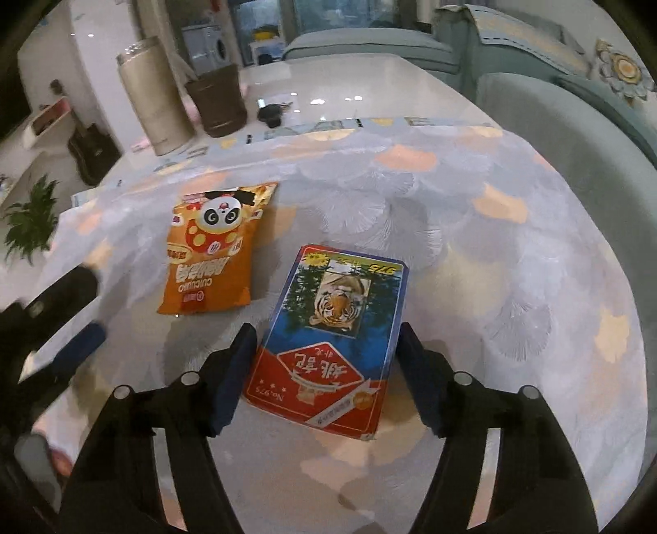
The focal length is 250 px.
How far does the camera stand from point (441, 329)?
0.120 meters

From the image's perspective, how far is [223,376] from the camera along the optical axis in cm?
7.6

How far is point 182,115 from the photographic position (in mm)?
262

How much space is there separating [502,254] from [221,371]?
172mm

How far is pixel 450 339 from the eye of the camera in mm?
117

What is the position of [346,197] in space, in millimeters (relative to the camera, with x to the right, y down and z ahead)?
(13, -51, 181)

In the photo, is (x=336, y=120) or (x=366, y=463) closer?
(x=366, y=463)

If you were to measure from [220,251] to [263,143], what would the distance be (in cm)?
15.6

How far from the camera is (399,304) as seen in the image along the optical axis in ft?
0.369

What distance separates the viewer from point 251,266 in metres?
0.155

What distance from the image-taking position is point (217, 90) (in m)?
0.237

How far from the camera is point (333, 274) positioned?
126 mm

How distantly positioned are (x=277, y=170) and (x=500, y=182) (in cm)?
20.4

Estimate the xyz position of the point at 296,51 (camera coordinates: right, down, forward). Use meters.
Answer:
(-0.119, -0.791, 0.669)

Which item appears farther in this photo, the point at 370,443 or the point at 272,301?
the point at 272,301

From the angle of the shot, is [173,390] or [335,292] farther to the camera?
[335,292]

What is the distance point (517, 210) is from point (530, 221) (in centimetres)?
1.5

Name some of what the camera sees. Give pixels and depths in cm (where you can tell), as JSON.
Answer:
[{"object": "brown cup", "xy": [219, 101], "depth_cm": 25.1}, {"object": "panda", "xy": [213, 251], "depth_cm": 15.7}, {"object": "teal sofa", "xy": [554, 102]}, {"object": "tall metal flask", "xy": [154, 98], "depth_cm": 21.2}]
